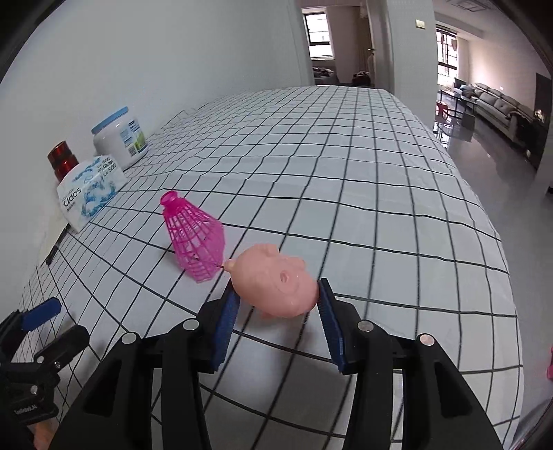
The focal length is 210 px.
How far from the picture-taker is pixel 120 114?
366 millimetres

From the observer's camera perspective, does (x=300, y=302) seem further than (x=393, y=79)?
No

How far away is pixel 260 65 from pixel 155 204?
1.59 meters

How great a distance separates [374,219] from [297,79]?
1.99m

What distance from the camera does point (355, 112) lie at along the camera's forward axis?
15.97 inches

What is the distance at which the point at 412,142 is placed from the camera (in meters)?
0.28

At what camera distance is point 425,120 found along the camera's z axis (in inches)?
56.25

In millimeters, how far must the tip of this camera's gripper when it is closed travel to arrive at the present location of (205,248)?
73

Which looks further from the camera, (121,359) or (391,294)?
(391,294)

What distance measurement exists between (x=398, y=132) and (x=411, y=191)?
0.19m

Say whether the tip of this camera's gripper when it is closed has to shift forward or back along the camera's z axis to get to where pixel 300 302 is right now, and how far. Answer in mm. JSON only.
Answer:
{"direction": "back", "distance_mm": 28}

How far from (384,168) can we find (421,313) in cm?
18.5

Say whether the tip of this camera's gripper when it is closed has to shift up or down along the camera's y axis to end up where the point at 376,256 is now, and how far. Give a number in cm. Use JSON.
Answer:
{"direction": "up", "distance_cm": 2.1}

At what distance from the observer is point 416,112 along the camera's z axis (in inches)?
55.39

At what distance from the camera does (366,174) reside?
0.23 m

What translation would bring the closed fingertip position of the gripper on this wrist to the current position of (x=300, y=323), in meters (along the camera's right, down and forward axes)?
(0.014, 0.022, 0.004)

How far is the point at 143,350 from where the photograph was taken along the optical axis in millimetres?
61

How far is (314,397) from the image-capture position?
9.8 centimetres

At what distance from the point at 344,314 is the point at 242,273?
51 mm

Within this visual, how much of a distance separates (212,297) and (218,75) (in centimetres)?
121.1

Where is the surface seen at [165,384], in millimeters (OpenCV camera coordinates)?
(-33, 43, 44)

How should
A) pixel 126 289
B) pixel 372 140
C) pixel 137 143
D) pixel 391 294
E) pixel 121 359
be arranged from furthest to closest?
pixel 137 143 → pixel 372 140 → pixel 126 289 → pixel 391 294 → pixel 121 359

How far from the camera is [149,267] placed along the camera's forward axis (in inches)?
7.54

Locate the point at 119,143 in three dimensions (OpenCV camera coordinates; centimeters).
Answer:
(-39.7, -23.2, 38.5)

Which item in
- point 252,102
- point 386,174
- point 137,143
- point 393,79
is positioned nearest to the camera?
point 386,174

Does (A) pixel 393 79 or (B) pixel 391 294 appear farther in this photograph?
(A) pixel 393 79

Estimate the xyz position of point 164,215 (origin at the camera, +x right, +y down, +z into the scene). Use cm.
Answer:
(-8.6, -1.6, 14.5)
